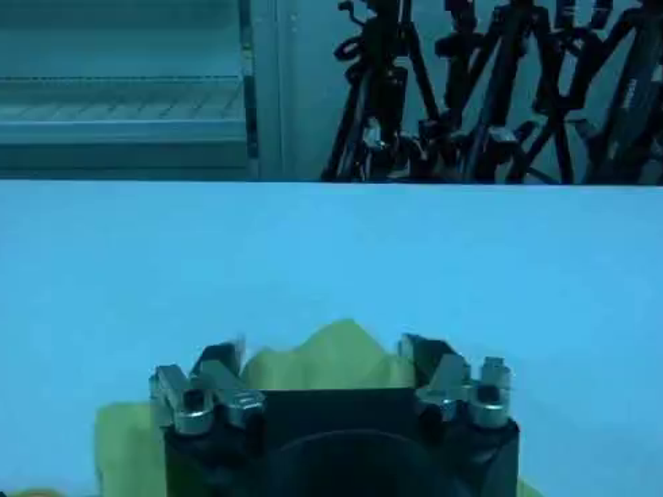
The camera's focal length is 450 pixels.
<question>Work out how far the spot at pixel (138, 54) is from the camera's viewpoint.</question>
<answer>about 96.4 centimetres</answer>
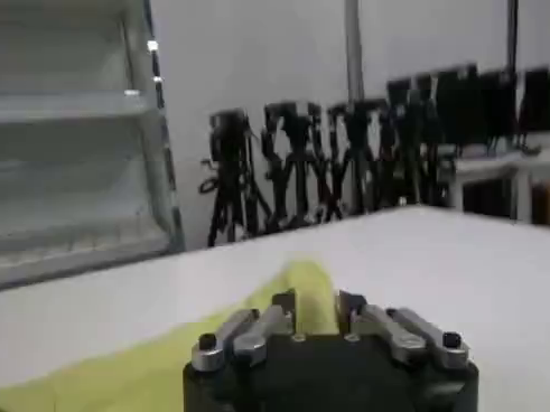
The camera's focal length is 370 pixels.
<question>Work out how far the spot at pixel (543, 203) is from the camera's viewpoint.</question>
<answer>about 171.1 centimetres</answer>
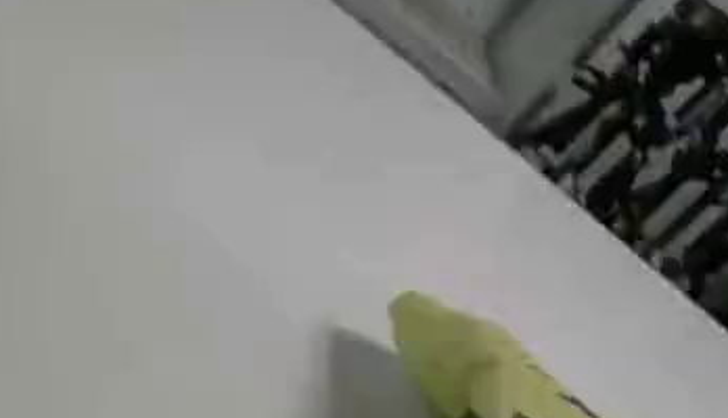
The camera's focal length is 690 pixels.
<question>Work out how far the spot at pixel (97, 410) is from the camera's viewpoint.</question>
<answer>about 18.2 centimetres</answer>
